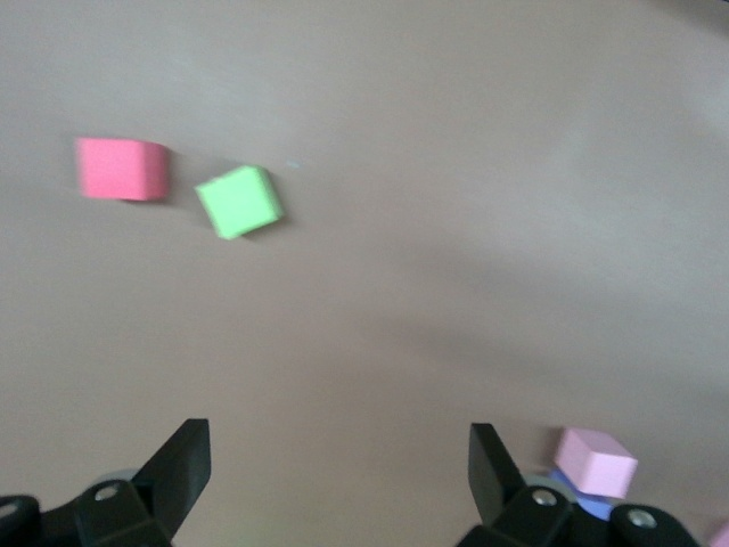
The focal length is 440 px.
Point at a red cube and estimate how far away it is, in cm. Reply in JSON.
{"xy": [117, 168], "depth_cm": 45.7}
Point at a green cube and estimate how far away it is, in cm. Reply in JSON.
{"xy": [239, 199], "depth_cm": 47.5}
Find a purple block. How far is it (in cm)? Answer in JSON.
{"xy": [594, 460], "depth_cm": 56.1}
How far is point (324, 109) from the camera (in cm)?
50.4
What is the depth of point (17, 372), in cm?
55.6
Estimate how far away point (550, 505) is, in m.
0.10
